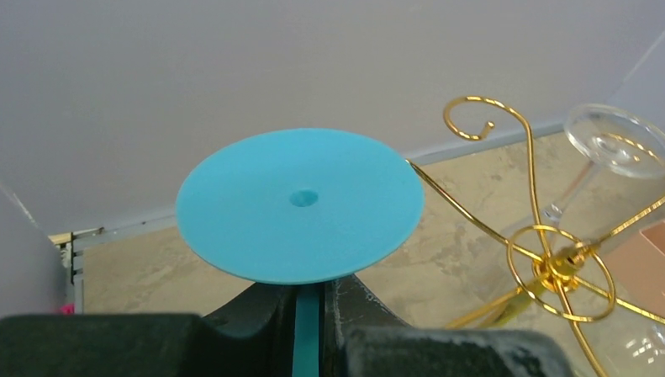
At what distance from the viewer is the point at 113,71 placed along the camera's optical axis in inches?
14.68

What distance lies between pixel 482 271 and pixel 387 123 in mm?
283

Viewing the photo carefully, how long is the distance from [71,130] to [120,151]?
5.7cm

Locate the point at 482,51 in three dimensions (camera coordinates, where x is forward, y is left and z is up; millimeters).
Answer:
(574, -241, 219)

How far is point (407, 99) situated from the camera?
58.8 cm

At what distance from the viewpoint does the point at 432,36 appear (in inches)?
20.03

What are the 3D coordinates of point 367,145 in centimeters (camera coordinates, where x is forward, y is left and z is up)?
(12.7, -1.2, 1.5)

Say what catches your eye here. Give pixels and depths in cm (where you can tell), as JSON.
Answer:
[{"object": "blue glass", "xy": [299, 201]}, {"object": "rack", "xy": [556, 268], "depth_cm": 19.2}]

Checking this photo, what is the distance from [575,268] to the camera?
7.34 inches

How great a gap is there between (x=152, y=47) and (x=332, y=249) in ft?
1.213

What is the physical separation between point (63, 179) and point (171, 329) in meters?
0.517

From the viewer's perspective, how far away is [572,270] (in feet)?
0.615

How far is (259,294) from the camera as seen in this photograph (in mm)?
95

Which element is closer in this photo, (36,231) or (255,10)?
(255,10)

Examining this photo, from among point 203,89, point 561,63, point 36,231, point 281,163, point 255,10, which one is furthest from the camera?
point 561,63

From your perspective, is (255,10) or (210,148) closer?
(255,10)

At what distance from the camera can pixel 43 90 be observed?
35.9cm

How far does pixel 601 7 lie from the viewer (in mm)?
616
